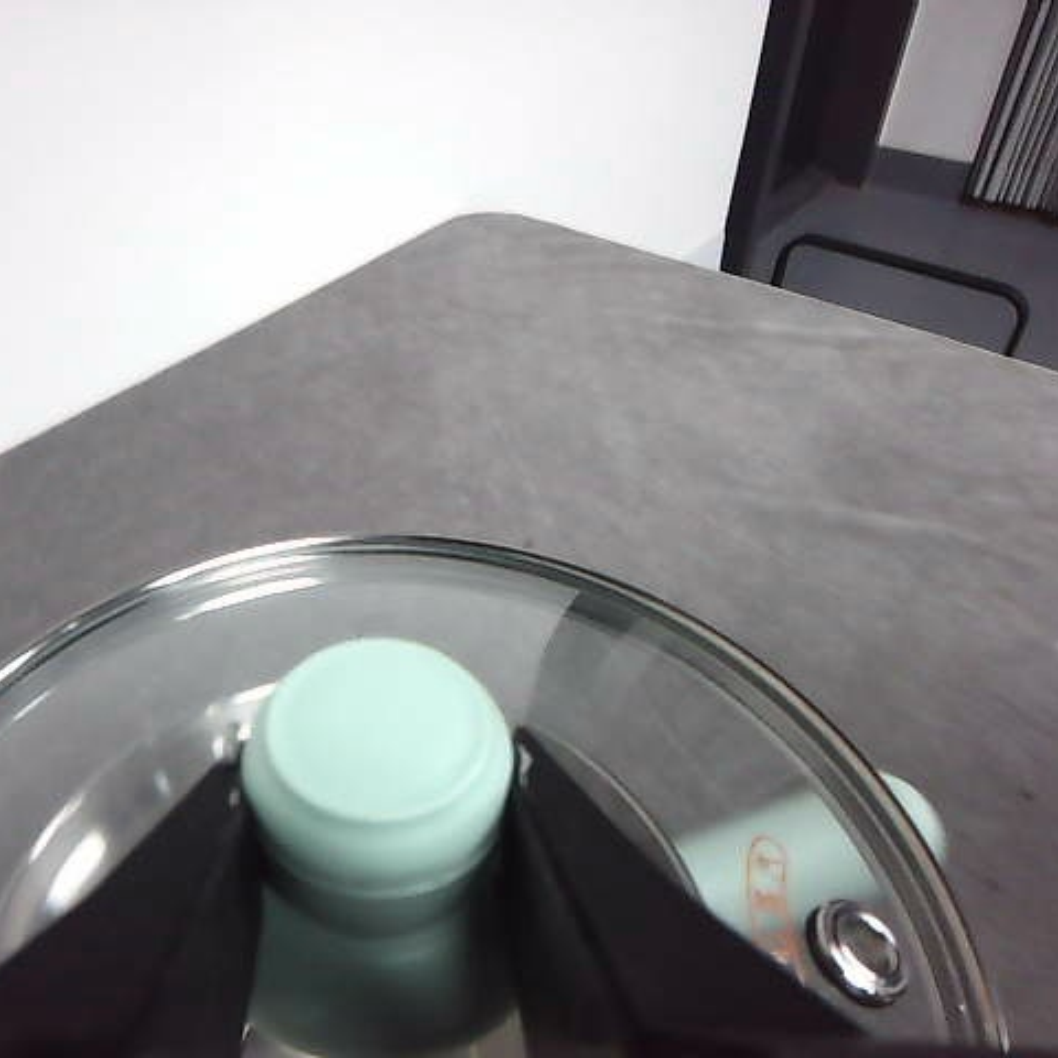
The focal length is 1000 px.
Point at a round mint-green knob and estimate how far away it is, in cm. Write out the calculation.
Pixel: (375, 761)
Edge pixels: (293, 894), (457, 664)
Apparent size = √((457 − 293)² + (894 − 664)²) = 282 px
Physical size ≈ 3.1 cm
Depth = focal length × physical size ÷ apparent size = 1000 × 3.1 ÷ 282 = 11.0 cm
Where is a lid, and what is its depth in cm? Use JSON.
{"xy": [42, 776], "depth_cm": 16.2}
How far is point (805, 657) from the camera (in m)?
0.47
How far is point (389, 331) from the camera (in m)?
0.70
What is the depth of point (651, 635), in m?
0.18
